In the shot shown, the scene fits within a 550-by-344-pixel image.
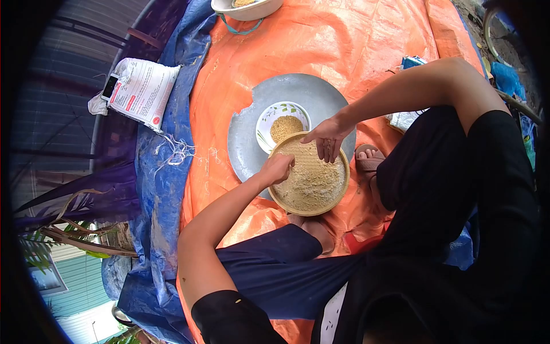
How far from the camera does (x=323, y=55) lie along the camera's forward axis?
61.9cm

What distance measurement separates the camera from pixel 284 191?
0.593 meters

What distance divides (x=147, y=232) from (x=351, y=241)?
116.6cm

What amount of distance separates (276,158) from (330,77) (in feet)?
1.339

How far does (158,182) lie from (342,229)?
0.895 m

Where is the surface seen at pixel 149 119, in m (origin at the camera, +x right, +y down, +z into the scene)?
(-0.762, -0.268, 0.779)

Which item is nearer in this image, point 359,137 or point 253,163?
point 359,137

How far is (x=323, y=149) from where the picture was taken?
1.489 feet

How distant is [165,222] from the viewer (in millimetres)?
714

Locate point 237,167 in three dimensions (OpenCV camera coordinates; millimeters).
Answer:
(-173, 5, 689)

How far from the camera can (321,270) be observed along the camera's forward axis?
1.021ft

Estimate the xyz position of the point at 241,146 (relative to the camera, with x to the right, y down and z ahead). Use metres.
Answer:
(-0.163, -0.079, 0.712)

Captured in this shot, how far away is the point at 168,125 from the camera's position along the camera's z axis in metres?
0.895

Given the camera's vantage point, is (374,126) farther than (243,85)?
No

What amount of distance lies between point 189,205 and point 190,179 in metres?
0.135

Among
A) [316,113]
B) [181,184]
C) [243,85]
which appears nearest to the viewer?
[316,113]

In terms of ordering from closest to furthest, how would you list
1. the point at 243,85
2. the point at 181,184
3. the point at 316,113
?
the point at 316,113 → the point at 243,85 → the point at 181,184

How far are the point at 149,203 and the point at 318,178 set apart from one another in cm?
100.2

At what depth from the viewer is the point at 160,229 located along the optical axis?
68.8 centimetres

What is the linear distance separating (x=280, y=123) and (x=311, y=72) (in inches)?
10.14

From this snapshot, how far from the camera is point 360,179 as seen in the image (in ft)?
1.949

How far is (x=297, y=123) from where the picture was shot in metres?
0.647

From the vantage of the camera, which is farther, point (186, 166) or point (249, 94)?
point (186, 166)
